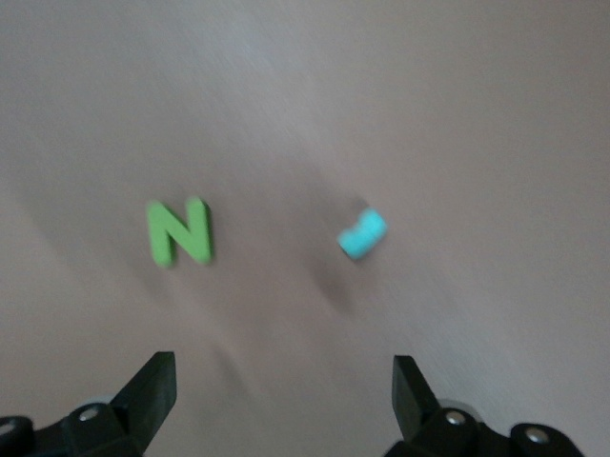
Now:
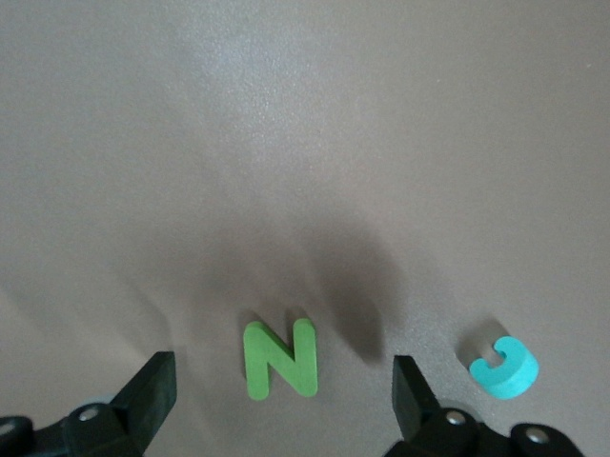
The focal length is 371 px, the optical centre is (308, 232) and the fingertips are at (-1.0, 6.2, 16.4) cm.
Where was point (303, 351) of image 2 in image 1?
[196, 224]
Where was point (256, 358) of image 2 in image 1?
[157, 227]
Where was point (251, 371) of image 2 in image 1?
[153, 239]
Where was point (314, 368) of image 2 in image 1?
[205, 238]
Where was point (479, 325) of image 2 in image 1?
[348, 203]
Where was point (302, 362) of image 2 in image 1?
[196, 233]
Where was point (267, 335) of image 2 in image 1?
[166, 210]
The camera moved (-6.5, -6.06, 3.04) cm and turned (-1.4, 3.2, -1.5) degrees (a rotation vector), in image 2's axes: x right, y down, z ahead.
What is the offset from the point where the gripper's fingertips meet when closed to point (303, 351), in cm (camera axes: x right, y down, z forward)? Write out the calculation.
Match in image 1: (196, 224)
Lens distortion: small
With the camera's turn undone = (196, 224) rotated by (1.4, -3.2, 1.5) degrees = (173, 211)
Disparity in y = 211 - 351 = -140 px
Pixels from centre = 211 - 232 = -21 px
Depth = (focal length · move down - pixels from centre · move ahead) / disparity = (371 · (-6.06) - (-21) · 3.04) / (-140) = (-2248.26 - (-63.84)) / (-140) = -2184.42 / (-140) = 15.6 cm
Right of the camera = (x - centre x) · depth / focal length = (303 - 308) · 15.6 / 371 = -0.2 cm
Down from the camera = (y - centre y) · depth / focal length = (351 - 232) · 15.6 / 371 = 5.0 cm
Offset = (right, down, depth) - fingertips = (-0.2, 5.0, 15.6) - (-1.0, 6.2, 16.4) = (0.8, -1.2, -0.8) cm
If I closed now, would that point be between the fingertips? maybe
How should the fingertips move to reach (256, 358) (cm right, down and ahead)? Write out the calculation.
Match in image 1: (157, 227)
Lens distortion: small
With the camera's turn undone = (157, 227) rotated by (1.4, -3.2, 1.5) degrees = (132, 213)
Disparity in y = 213 - 358 = -145 px
Pixels from centre = 213 - 232 = -19 px
Depth = (focal length · move down - pixels from centre · move ahead) / disparity = (371 · (-6.06) - (-19) · 3.04) / (-145) = (-2248.26 - (-57.76)) / (-145) = -2190.5 / (-145) = 15.1 cm
Right of the camera = (x - centre x) · depth / focal length = (256 - 308) · 15.1 / 371 = -2.1 cm
Down from the camera = (y - centre y) · depth / focal length = (358 - 232) · 15.1 / 371 = 5.1 cm
Offset = (right, down, depth) - fingertips = (-2.1, 5.1, 15.1) - (-1.0, 6.2, 16.4) = (-1.1, -1.1, -1.3) cm
If I closed now, would that point be between the fingertips? maybe
